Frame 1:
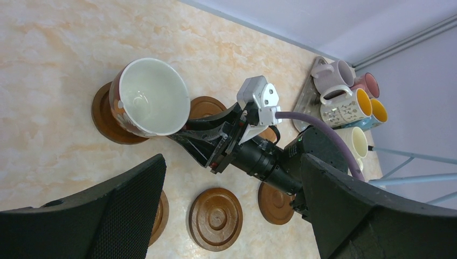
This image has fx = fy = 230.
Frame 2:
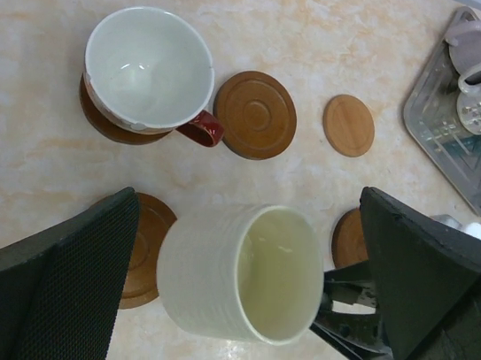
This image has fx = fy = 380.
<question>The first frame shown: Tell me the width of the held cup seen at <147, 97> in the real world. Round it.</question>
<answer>Maybe 11 centimetres.</answer>
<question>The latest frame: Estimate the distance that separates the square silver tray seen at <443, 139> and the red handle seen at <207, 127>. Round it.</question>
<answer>They're about 47 centimetres apart.</answer>
